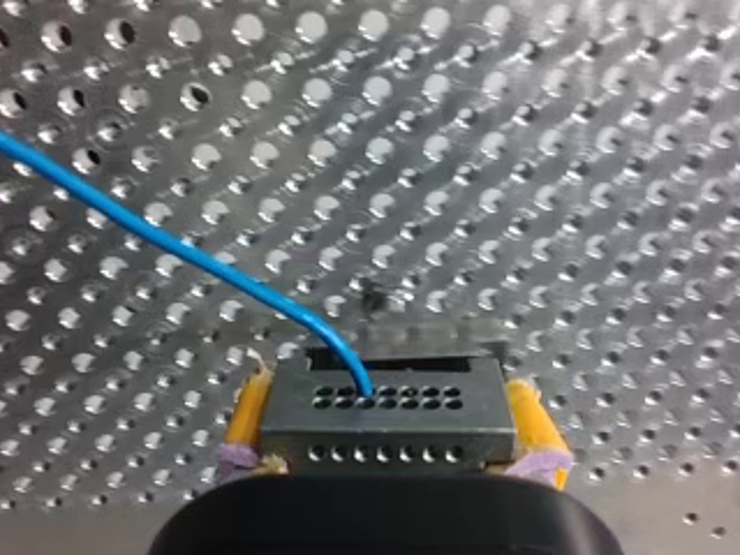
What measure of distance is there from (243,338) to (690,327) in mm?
177

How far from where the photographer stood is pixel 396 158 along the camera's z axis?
0.24m

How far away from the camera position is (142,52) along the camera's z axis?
22.7 cm

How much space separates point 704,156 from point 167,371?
0.710 ft

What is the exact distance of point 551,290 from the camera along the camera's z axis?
0.27 meters

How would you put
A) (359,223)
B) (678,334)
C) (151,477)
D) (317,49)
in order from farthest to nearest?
(151,477) > (678,334) > (359,223) > (317,49)

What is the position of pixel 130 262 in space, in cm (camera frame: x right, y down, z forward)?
(-8.8, -0.5, 25.8)

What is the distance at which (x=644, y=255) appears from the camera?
0.857 ft

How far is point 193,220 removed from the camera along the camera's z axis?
0.25 m

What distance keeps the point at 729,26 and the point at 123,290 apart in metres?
0.23

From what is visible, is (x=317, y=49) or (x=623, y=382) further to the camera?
(x=623, y=382)

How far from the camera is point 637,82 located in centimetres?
23.5

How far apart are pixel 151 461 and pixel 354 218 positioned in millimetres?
140

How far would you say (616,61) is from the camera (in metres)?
0.23

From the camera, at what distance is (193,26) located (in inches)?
8.83

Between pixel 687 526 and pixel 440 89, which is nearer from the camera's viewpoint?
pixel 440 89

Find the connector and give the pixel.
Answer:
(389, 410)

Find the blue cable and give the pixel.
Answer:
(119, 209)

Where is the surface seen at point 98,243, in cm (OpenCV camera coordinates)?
(-9.8, -1.2, 25.5)
